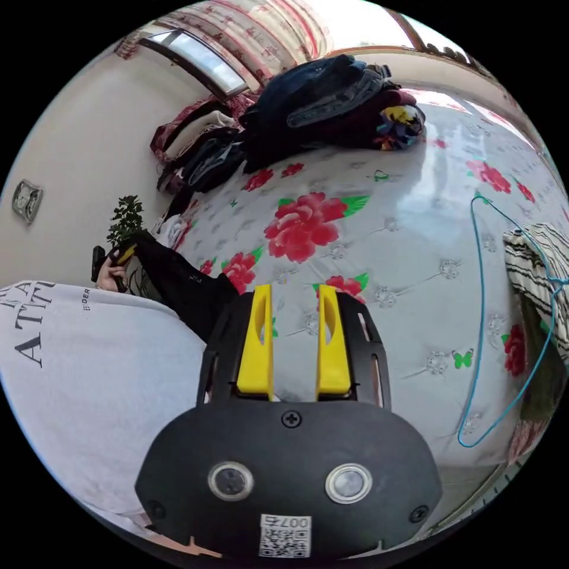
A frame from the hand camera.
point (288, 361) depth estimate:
11.2 inches
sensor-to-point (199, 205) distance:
35.7 inches
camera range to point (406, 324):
8.3 inches
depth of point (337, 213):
13.7 inches
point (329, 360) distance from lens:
2.7 inches
